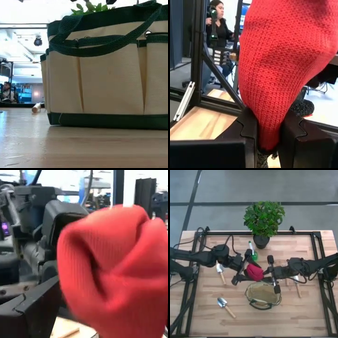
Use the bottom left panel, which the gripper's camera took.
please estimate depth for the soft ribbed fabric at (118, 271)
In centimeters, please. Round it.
approx. 7 cm
